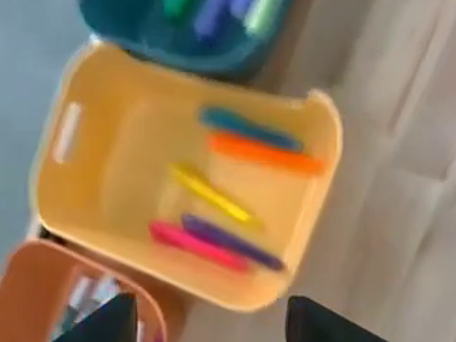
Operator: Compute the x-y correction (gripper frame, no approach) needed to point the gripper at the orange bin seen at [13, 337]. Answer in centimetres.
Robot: left: 15 cm and down: 15 cm
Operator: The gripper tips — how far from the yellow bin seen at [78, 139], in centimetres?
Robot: 29 cm
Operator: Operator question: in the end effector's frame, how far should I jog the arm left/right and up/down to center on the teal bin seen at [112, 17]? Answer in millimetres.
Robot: left: 64 mm and up: 99 mm
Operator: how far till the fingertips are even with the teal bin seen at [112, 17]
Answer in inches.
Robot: 12 in
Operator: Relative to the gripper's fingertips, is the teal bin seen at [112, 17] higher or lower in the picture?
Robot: higher
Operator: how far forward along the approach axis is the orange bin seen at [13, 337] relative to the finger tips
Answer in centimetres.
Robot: 24 cm
